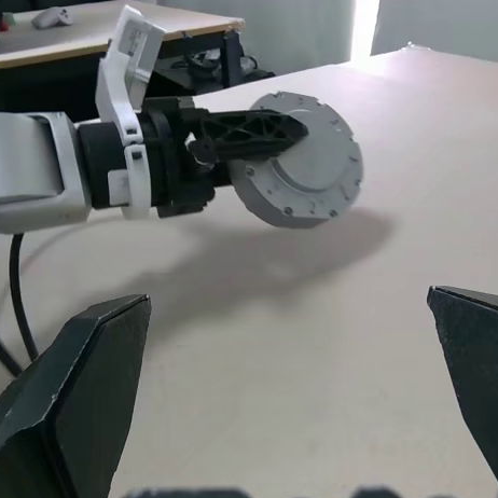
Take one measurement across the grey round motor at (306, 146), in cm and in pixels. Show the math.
Physical span ≈ 8.9 cm
Edge pixels: (273, 225), (325, 103)
Span in the image = √((325 − 273)² + (225 − 103)²) = 133 px
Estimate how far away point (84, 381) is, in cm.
6.8
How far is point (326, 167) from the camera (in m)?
0.27
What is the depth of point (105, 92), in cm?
23.2
